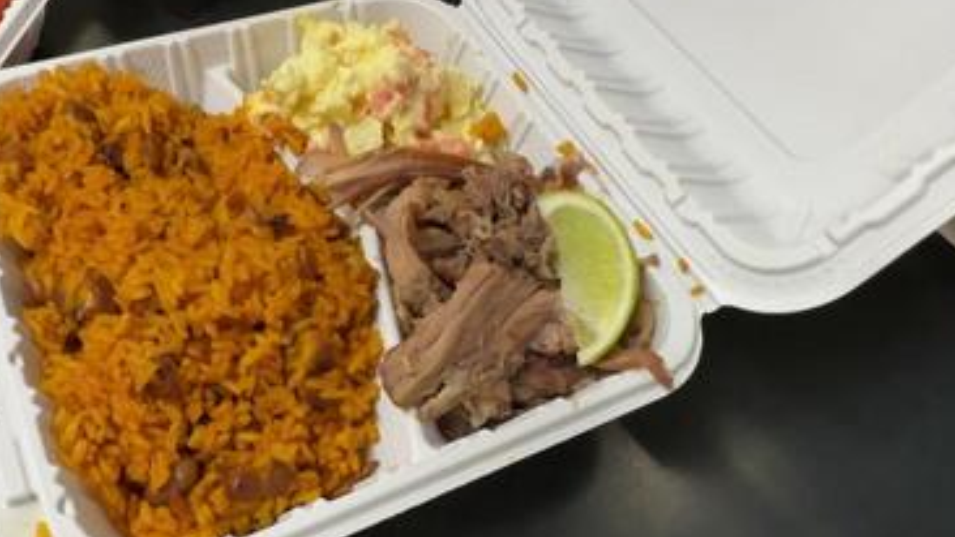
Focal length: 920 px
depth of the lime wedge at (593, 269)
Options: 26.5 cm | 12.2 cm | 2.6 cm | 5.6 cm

26.5 cm

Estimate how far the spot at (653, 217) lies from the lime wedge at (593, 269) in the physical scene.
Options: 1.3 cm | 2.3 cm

2.3 cm

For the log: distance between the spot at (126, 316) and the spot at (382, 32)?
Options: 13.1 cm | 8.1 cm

13.1 cm

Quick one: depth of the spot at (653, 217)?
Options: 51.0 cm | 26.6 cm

26.6 cm

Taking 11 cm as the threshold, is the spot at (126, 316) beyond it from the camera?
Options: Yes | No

Yes

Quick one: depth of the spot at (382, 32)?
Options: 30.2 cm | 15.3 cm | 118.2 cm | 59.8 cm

30.2 cm

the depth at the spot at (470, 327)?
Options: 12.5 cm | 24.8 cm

24.8 cm

